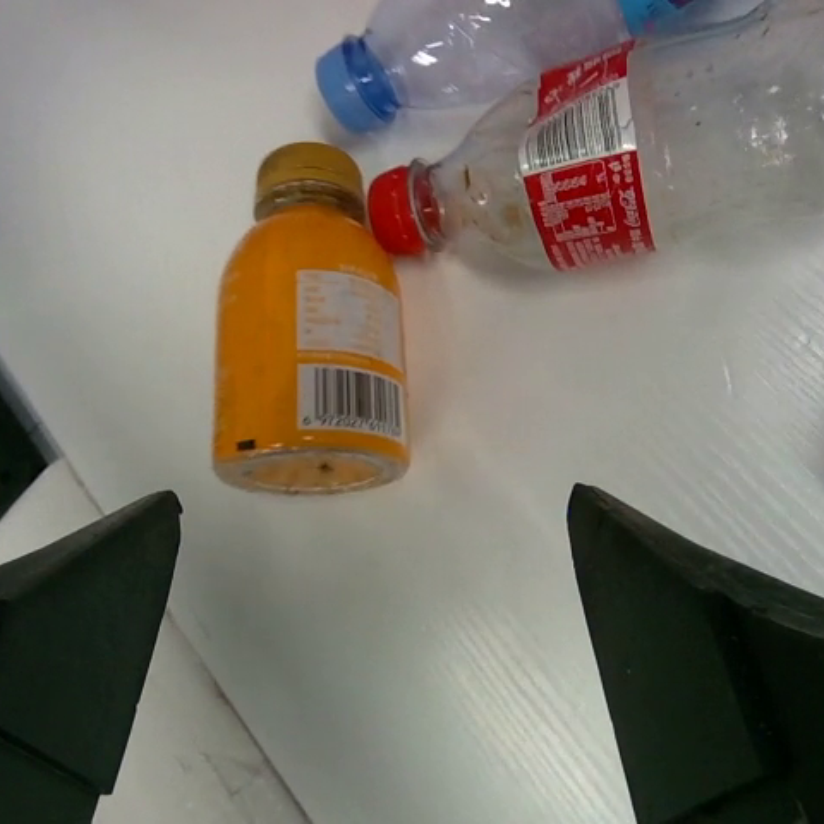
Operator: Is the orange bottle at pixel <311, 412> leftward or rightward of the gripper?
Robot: left
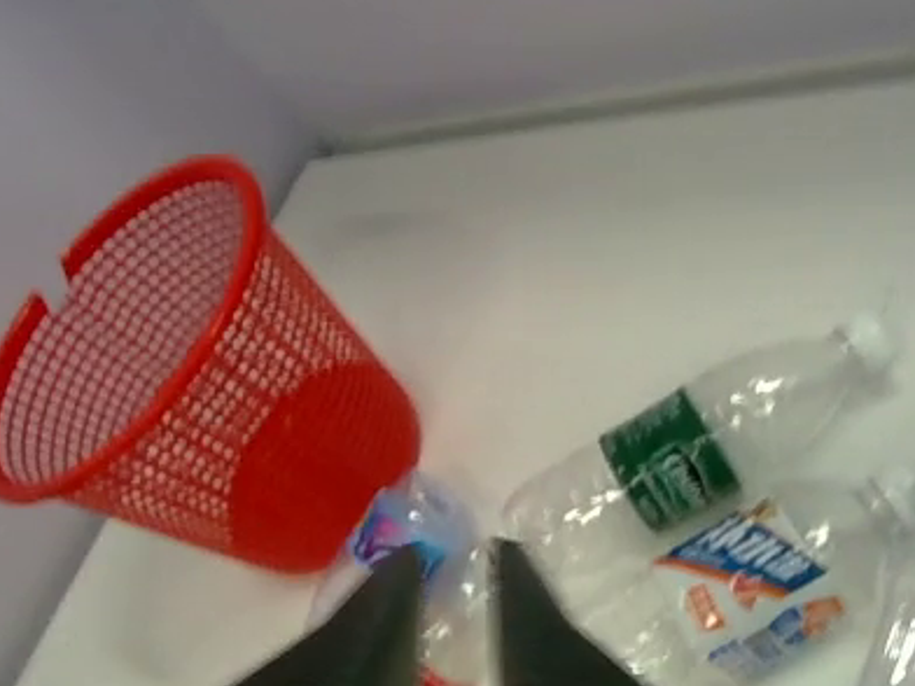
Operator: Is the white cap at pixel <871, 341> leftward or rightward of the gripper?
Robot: right
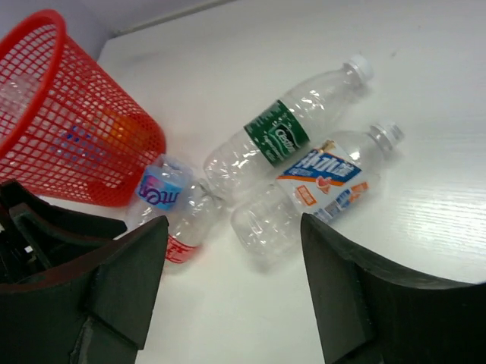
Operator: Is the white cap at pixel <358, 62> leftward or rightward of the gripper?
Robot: right
